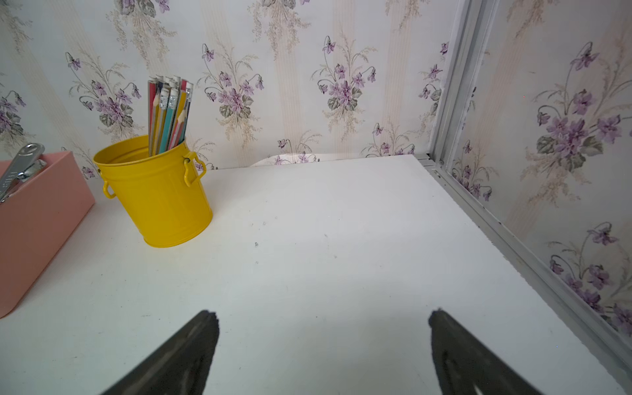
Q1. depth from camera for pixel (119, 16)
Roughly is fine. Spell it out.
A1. Thirty-six centimetres.

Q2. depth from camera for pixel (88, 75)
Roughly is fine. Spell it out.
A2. Forty centimetres.

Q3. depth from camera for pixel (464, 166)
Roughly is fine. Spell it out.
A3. Forty-four centimetres.

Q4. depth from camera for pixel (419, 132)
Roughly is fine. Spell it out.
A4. Forty-nine centimetres.

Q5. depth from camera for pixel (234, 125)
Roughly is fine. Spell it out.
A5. Forty-six centimetres.

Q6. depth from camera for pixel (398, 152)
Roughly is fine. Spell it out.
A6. Fifty-one centimetres.

